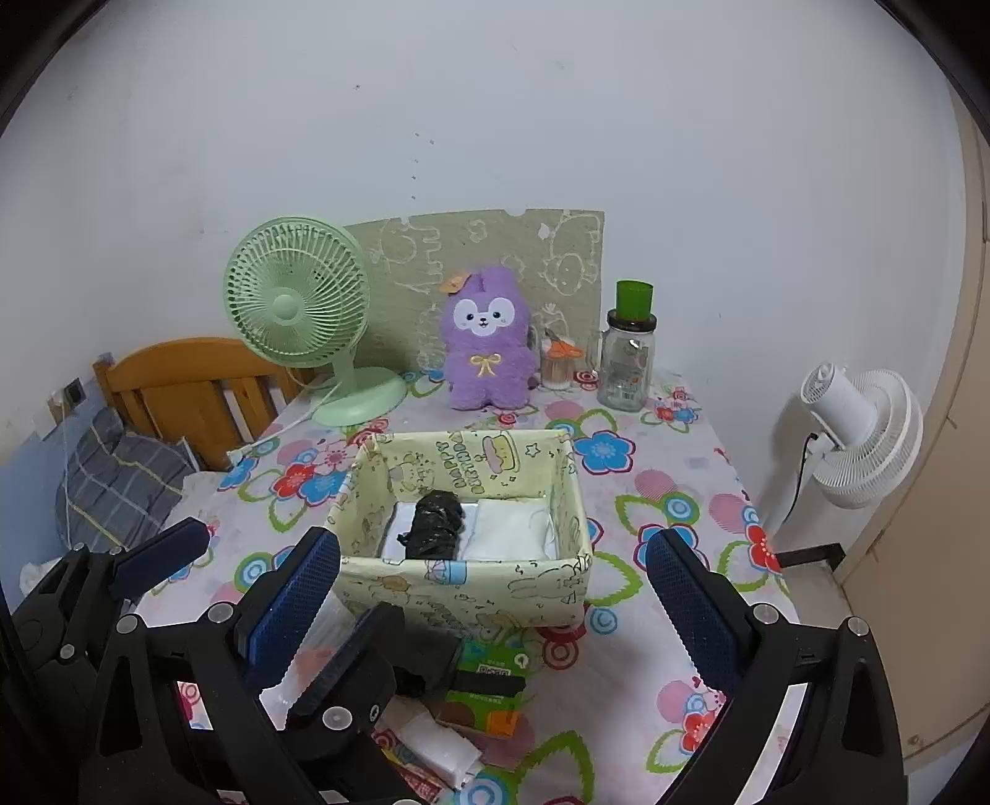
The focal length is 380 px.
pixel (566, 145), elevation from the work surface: 391 millimetres
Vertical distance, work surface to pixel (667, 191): 326 millimetres
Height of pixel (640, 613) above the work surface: 0 millimetres
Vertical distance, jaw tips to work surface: 202 millimetres
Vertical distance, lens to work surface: 304 millimetres
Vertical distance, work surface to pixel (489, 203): 295 millimetres
